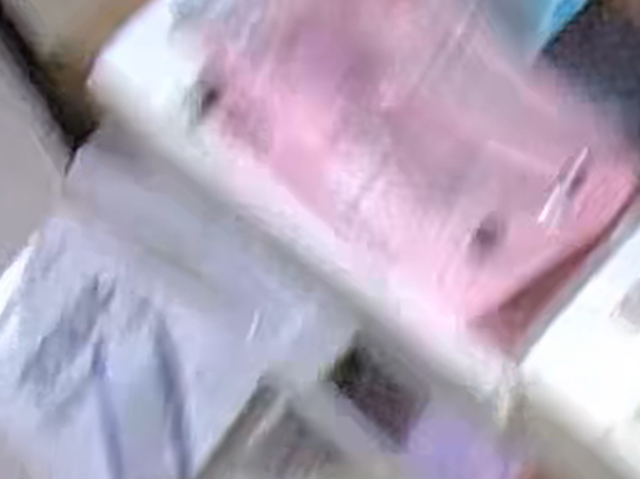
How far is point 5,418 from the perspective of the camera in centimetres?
117.1

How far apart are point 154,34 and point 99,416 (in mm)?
683

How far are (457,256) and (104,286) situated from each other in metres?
0.76

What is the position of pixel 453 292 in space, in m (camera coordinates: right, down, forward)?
(0.045, 0.018, 0.437)

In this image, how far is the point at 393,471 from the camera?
3.806 ft

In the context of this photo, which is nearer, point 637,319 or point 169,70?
point 637,319

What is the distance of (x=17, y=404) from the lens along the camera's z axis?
3.839 ft

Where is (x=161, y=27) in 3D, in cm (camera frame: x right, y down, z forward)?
(-5.8, -7.8, 49.6)

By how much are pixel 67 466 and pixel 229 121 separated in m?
0.71

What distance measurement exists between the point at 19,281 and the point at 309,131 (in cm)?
77.4

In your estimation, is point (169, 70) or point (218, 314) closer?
point (169, 70)

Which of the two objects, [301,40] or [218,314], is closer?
[301,40]

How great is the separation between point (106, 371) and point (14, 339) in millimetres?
94

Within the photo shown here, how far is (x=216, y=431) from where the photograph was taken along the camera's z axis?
3.676ft

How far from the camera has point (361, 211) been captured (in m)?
0.45

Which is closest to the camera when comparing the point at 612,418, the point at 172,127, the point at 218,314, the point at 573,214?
the point at 612,418

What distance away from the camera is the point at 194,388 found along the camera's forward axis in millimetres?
1126

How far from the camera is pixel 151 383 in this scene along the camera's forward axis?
1.13m

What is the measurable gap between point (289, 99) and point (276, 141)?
1.7 cm

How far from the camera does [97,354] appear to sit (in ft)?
3.76

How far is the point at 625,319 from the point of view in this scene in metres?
0.42

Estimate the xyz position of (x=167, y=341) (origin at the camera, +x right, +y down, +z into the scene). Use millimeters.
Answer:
(-128, 87, 1137)

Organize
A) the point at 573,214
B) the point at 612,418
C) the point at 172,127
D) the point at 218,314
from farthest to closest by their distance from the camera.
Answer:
the point at 218,314 > the point at 172,127 > the point at 573,214 > the point at 612,418
